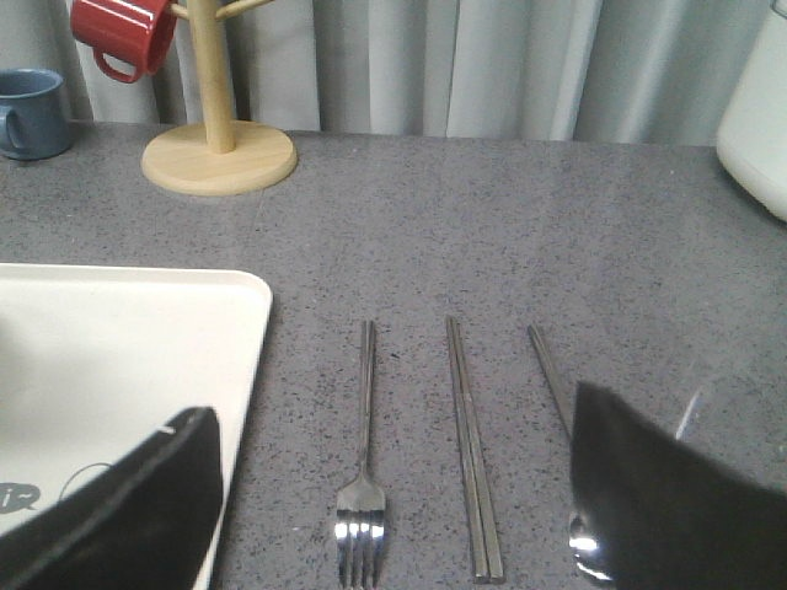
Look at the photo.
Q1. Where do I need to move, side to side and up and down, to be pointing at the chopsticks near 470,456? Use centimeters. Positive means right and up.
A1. 4.0, -13.9

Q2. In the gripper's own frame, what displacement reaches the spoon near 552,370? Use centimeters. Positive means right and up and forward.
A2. 10.1, -12.3, 25.3

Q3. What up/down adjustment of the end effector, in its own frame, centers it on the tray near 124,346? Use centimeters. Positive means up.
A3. -10.8

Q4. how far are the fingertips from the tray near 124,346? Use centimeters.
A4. 33.0

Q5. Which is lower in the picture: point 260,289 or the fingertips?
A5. the fingertips

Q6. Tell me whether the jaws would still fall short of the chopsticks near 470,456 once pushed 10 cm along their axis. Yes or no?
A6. yes

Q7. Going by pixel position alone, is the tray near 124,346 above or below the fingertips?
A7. above

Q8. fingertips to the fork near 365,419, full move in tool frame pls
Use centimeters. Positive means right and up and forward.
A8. -1.9, -13.1, 20.8

